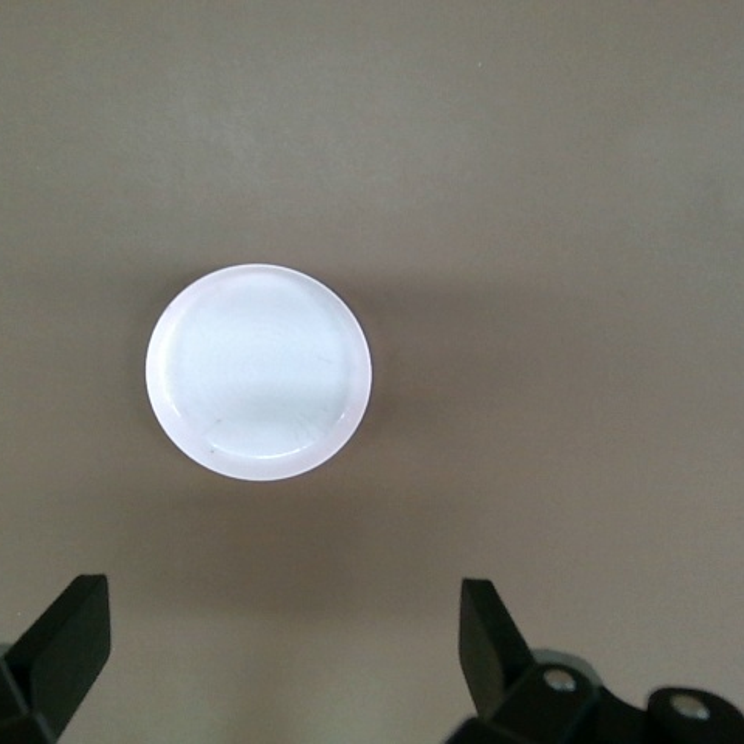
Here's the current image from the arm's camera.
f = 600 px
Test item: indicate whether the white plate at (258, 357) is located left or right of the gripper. Left.
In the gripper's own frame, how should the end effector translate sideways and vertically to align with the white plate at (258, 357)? Left: 46 mm, up: 35 mm.
